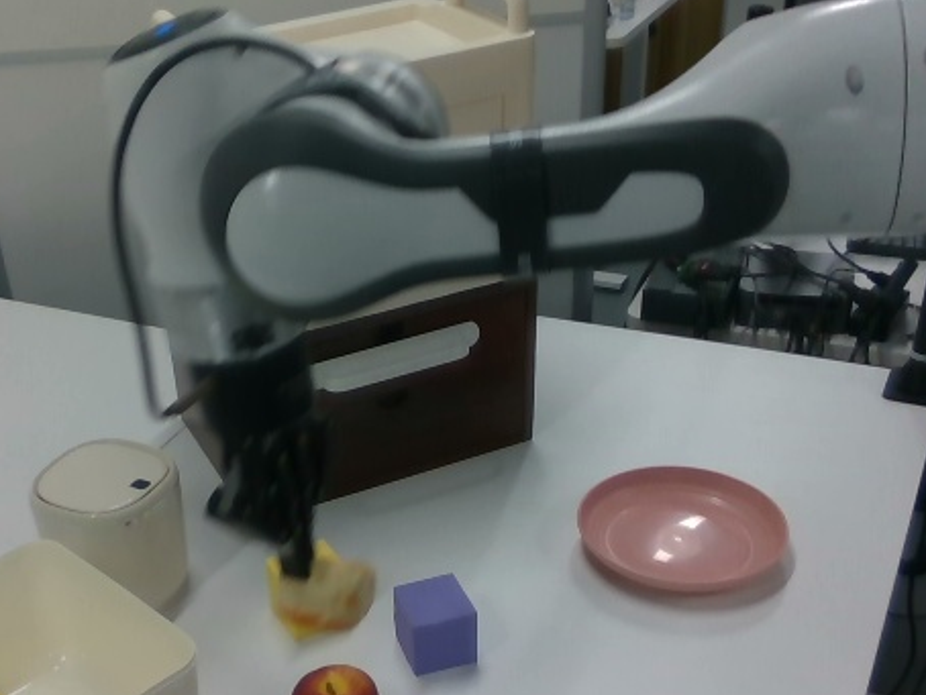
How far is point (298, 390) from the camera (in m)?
0.742
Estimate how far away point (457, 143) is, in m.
0.555
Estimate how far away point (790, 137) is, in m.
0.537
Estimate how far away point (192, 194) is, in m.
0.660
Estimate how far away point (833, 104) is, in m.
0.536
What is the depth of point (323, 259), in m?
0.564
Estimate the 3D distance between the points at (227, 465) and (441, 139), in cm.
23.4
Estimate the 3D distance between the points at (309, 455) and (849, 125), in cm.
37.7
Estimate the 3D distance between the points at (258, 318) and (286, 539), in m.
0.169
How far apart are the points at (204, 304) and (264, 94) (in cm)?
11.9
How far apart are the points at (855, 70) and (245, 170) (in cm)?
26.7
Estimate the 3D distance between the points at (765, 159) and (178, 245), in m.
0.305
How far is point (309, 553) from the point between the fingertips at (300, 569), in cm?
1.6
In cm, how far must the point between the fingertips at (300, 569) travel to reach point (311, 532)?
3.0
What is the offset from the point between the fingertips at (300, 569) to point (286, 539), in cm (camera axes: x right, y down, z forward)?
-0.9, -2.3, -3.3
